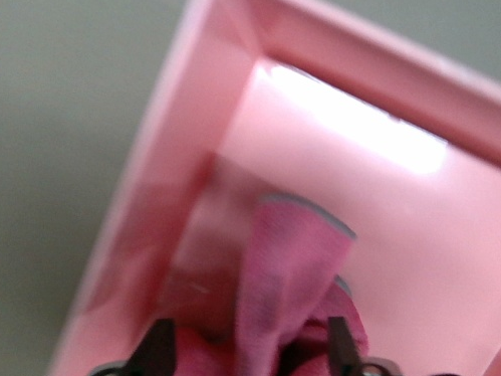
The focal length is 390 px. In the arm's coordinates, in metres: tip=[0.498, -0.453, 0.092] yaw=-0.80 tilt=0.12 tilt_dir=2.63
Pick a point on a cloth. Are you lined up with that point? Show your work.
Cloth: pixel (285, 300)
Spot straight below the gripper: (256, 319)
Gap right in the picture ~ 0.013 m
Gap up in the picture ~ 0.004 m
Picture right, in the arm's axes = (cos(yaw), sin(yaw)) = (cos(-0.80), sin(-0.80)) = (0.697, -0.717)
Picture up, in the arm's axes = (-sin(yaw), cos(yaw)) = (0.717, 0.697)
Move = gap right * picture right + gap up * picture up = 0.013 * (0.697, -0.717) + 0.004 * (0.717, 0.697) = (0.012, -0.007) m
Goal = tip + move = (0.498, -0.453) + (0.012, -0.007) = (0.510, -0.460) m
Distance to move = sqrt(0.012**2 + (-0.007)**2) = 0.014 m
Lined up (within 0.02 m)? 0.014 < 0.02, so yes
